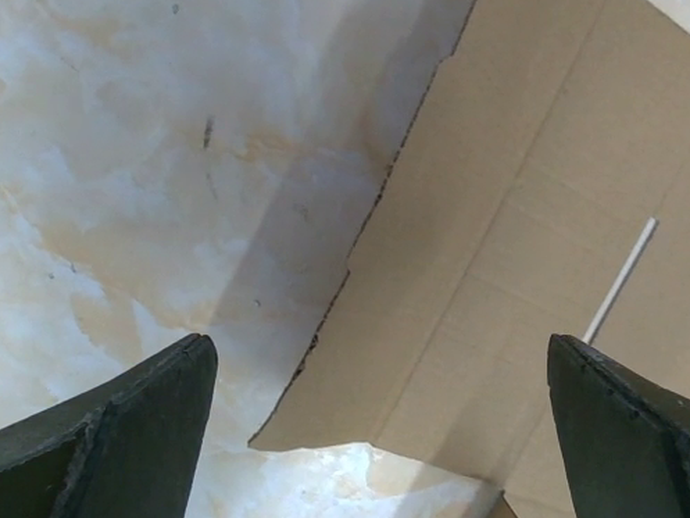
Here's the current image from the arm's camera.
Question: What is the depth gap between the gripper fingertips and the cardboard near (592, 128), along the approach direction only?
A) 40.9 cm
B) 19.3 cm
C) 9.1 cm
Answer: C

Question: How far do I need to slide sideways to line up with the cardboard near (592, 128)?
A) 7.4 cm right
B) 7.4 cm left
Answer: A

